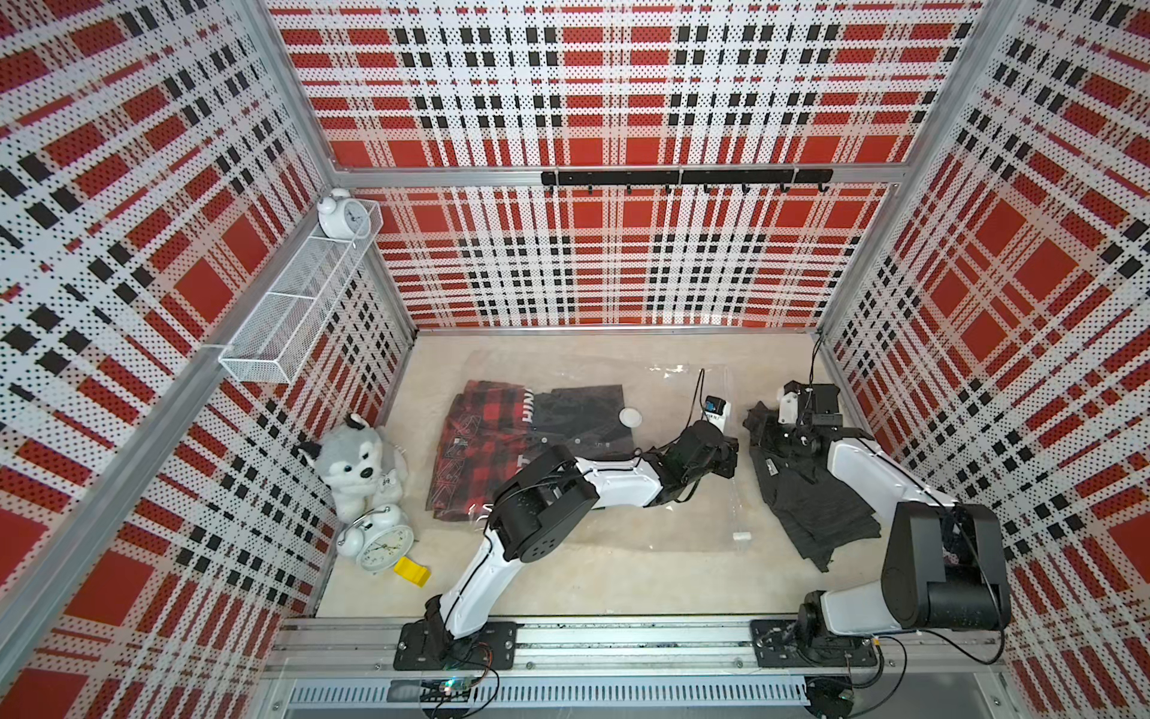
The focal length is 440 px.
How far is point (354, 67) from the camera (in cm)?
77.7
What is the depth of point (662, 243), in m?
1.084
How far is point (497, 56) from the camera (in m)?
0.766
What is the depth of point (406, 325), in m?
1.226
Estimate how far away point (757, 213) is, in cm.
101.3
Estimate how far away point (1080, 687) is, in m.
0.620
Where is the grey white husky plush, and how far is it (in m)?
(362, 470), 0.784 m
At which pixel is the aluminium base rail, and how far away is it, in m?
(560, 666), 0.745 m
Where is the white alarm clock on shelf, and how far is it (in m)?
(340, 215), 0.810 m
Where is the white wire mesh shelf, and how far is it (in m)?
(271, 346), 0.693 m
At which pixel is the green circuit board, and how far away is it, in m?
(454, 689), 0.708 m
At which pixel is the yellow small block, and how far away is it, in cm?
(419, 574), 80.8 cm
